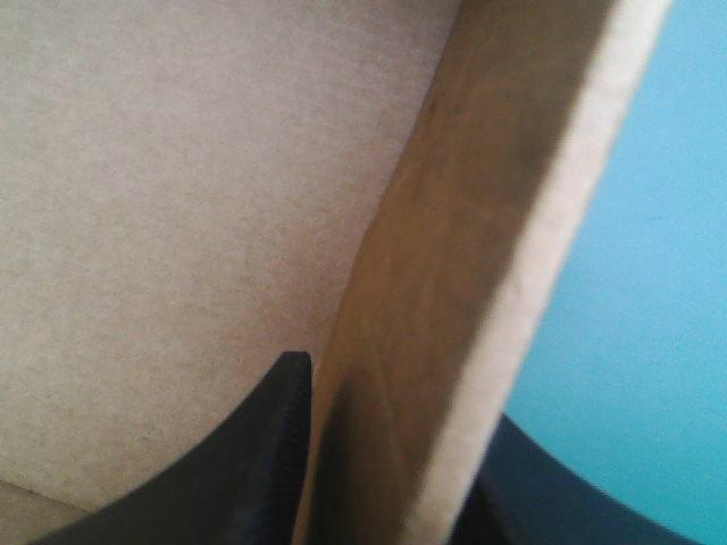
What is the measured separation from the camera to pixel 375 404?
0.08 metres

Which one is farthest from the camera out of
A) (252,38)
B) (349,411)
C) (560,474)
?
(252,38)

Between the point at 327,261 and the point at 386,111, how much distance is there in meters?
0.04

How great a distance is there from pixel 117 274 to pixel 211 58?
0.07 meters

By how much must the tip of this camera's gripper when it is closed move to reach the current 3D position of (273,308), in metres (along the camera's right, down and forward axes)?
(-0.027, -0.014, 0.040)

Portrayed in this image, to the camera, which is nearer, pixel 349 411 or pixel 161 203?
pixel 349 411

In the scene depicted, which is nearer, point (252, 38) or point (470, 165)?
point (470, 165)

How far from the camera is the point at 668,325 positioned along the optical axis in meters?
0.16

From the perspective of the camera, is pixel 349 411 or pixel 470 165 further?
pixel 349 411

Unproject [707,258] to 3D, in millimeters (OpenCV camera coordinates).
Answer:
(95, 3, 157)

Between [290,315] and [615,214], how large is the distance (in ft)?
0.31

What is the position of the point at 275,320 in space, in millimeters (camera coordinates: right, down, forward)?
(-25, 22, 163)

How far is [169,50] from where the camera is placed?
5.87 inches

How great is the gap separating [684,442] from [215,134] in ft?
0.54

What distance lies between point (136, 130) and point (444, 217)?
0.11 meters

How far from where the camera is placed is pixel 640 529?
63 millimetres

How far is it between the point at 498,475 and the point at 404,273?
33 millimetres

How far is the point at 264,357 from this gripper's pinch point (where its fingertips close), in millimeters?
53

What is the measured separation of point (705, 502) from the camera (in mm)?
172

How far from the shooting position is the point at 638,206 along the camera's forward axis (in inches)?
6.09

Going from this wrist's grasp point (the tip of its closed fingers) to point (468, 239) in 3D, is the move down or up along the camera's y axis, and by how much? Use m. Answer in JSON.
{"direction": "up", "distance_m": 0.033}

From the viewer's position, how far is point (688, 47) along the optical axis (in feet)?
0.47

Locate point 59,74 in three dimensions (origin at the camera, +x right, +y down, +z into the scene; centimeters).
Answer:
(-8.1, -4.6, 15.1)

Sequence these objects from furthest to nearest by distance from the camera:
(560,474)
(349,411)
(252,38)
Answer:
(252,38)
(349,411)
(560,474)

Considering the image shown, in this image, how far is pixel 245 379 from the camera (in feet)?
0.55

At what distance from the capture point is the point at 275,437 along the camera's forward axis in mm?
85

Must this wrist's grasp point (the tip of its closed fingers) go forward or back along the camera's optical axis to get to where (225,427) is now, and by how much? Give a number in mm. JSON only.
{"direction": "back", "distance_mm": 35}
